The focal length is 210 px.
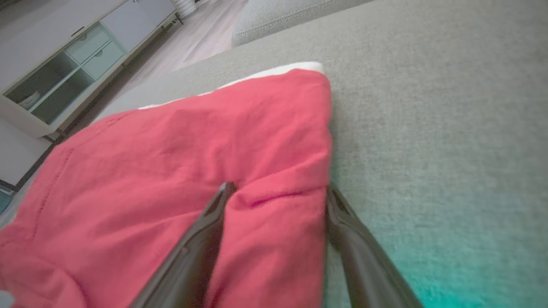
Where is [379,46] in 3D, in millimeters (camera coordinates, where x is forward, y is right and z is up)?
(145, 73, 87)

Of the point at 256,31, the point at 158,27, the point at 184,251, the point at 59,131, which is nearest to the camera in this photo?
the point at 184,251

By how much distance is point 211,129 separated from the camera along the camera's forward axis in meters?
0.109

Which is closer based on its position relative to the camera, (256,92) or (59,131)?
(256,92)

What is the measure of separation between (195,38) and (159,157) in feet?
7.577

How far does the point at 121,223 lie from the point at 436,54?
18.5cm

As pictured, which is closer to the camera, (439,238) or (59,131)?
(439,238)

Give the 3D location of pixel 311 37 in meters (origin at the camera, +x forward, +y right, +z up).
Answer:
(0.203, 0.036, 0.131)

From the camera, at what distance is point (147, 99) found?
29.9cm

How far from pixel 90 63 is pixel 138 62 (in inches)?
27.46

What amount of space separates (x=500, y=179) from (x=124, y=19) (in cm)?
278.0

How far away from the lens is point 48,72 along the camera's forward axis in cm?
148.8

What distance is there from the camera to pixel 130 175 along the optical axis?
0.103 metres

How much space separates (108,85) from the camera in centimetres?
202.4

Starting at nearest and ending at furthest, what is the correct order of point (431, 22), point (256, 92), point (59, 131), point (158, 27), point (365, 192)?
point (365, 192), point (256, 92), point (431, 22), point (59, 131), point (158, 27)

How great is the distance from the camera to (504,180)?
0.072 metres

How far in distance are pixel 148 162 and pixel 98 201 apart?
28 millimetres

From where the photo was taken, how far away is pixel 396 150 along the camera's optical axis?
9.5 cm

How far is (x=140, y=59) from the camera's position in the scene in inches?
93.11

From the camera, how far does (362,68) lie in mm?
138

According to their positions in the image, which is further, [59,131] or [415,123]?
[59,131]

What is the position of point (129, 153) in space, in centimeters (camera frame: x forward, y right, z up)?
(10.8, -7.5, 0.9)

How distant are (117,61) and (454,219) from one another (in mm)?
2568
